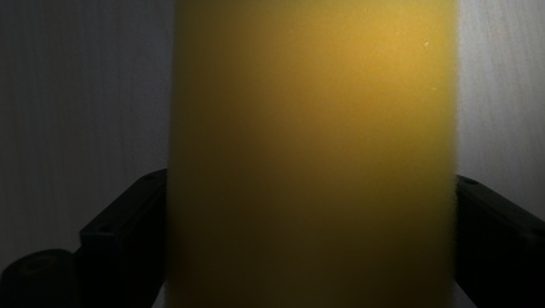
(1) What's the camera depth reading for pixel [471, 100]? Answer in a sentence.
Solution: Along the camera's viewing axis, pixel [471, 100] is 4.3 inches out.
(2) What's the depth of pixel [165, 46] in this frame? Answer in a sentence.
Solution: The picture puts pixel [165, 46] at a depth of 4.4 inches.
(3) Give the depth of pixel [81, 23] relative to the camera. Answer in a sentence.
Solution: The camera sees pixel [81, 23] at a depth of 4.4 inches.
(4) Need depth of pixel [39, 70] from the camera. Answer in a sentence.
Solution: The estimated depth of pixel [39, 70] from the camera is 4.4 inches.
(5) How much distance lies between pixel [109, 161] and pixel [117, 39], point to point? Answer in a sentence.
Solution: The segment joining pixel [109, 161] and pixel [117, 39] has a length of 1.7 inches.
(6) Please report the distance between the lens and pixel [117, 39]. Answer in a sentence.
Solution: In camera coordinates, pixel [117, 39] has a depth of 4.4 inches.
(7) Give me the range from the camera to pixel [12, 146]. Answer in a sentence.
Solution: The z-distance from the camera to pixel [12, 146] is 4.4 inches.
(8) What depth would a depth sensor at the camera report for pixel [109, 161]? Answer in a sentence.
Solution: The camera is separated from pixel [109, 161] by 4.4 inches.
